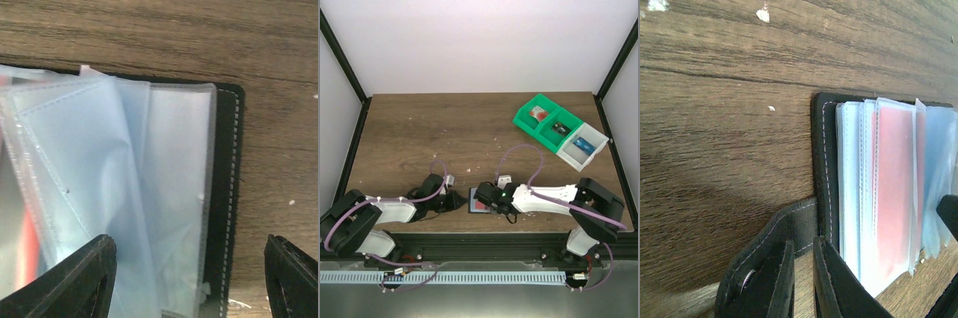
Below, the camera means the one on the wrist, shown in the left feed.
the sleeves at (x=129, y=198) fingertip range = 3 cm
